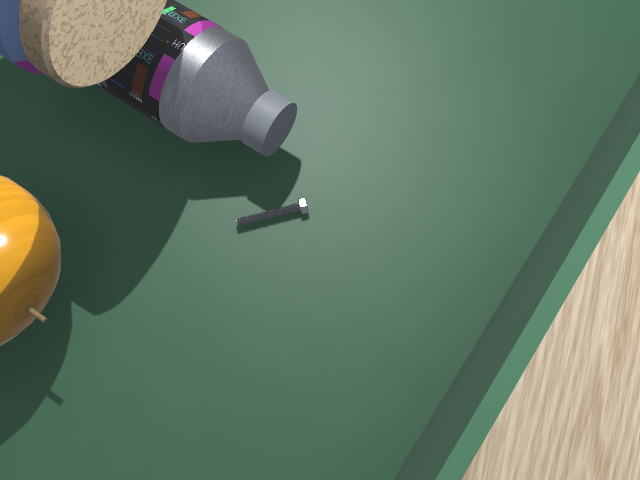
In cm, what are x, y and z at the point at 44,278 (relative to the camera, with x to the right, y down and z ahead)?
(-12.2, 1.7, 32.0)

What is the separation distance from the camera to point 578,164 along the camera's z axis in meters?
0.38

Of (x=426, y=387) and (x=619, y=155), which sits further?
(x=426, y=387)

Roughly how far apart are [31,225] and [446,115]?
21.8 centimetres

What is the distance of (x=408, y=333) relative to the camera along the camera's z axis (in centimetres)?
35.3

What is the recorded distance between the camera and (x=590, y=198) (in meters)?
0.23

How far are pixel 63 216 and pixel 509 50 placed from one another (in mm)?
259

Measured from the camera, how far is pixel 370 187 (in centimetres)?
37.9

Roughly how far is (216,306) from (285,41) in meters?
0.16

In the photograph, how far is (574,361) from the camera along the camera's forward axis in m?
0.35

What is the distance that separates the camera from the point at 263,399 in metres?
0.34

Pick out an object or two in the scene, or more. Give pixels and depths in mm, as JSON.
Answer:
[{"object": "bottle", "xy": [202, 84], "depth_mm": 340}]

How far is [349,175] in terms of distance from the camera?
1.253ft

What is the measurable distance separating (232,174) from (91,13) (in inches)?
4.64

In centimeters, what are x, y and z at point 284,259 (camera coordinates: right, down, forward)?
(-1.8, 1.0, 36.7)

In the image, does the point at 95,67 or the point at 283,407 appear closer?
the point at 95,67

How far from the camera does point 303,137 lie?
15.35 inches

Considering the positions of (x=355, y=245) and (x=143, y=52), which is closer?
(x=143, y=52)
